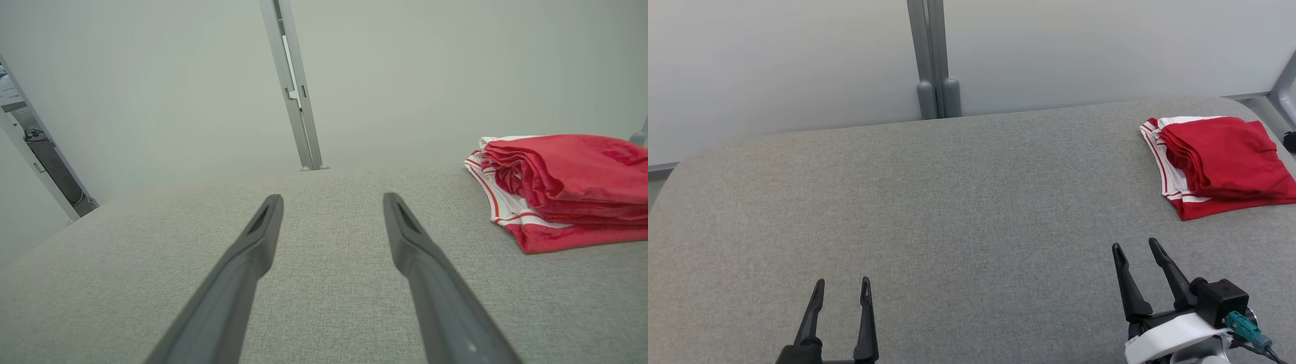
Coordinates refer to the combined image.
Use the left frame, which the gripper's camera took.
**From where this photo was taken, how far away is the spot at [108, 37]?
A) 152 centimeters
B) 108 centimeters
C) 77 centimeters**
C

**Which sits further from the lens, the spot at [101, 167] or the garment at [567, 182]?
A) the spot at [101, 167]
B) the garment at [567, 182]**
A

**closest to cam between the spot at [109, 128] and the spot at [363, 167]?
A) the spot at [363, 167]
B) the spot at [109, 128]**
A

**is the spot at [294, 100] nearer to camera compared to the spot at [318, 223]
A) No
B) Yes**
A

